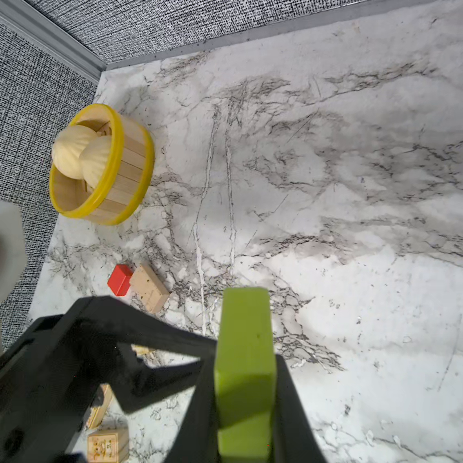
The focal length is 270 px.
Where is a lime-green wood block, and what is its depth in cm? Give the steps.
Position in the image: (245, 364)
Opposite edges: (214, 373), (276, 373)
Span in pixels = 276 - 214 = 62 px
Physical span ≈ 1.5 cm
Distance from the camera = focal length × physical span / span in pixels = 270 × 1.5 / 62 = 6.5 cm
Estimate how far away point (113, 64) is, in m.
0.558
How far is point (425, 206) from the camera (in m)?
0.223
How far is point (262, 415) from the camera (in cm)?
6.7
